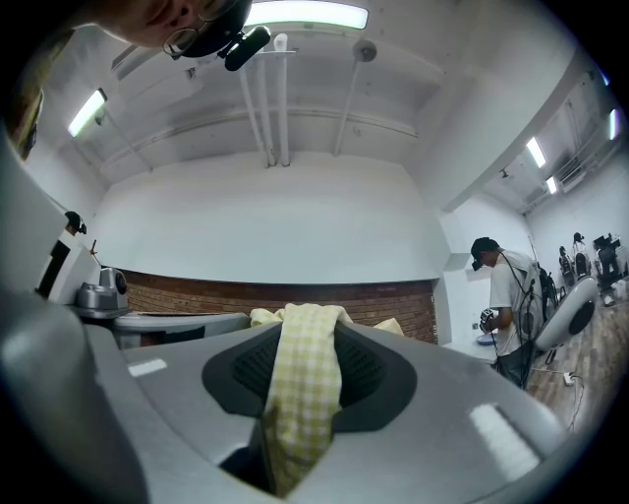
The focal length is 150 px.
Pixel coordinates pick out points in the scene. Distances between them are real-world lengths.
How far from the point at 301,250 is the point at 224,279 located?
2.356 feet

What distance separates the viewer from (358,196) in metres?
1.590

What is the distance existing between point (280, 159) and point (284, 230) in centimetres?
98.9

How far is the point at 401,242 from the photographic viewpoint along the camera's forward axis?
143.9 centimetres

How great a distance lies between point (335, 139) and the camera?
165.0 cm

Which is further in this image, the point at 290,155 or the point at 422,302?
the point at 290,155

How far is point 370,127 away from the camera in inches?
57.75

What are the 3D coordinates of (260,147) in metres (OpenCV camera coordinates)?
(-0.581, -1.104, 1.364)

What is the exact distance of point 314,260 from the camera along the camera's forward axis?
1.289 meters

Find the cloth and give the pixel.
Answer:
[300, 394]

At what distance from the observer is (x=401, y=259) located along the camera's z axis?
4.501 ft

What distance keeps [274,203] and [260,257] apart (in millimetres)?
583

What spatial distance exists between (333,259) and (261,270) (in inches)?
24.78

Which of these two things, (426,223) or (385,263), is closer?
(385,263)

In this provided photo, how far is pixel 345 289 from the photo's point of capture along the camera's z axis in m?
1.336

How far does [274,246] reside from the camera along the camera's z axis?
129.8 cm

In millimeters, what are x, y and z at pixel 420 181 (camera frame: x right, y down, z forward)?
(1424, -921, 1662)

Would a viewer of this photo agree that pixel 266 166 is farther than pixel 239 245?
Yes
